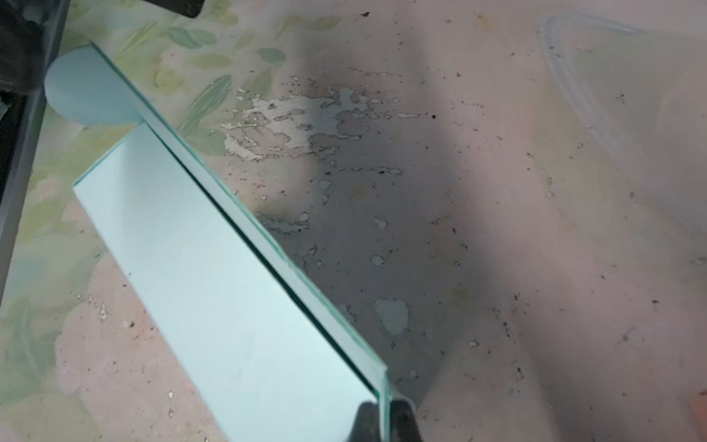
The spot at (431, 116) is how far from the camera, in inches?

11.1 inches

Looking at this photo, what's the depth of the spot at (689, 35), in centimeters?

27.3 centimeters

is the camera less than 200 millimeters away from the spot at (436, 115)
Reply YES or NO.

NO

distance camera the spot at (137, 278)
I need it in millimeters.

137 millimeters

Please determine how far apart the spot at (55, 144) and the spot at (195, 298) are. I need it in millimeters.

289 millimeters

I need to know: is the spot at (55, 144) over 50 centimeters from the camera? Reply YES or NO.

NO

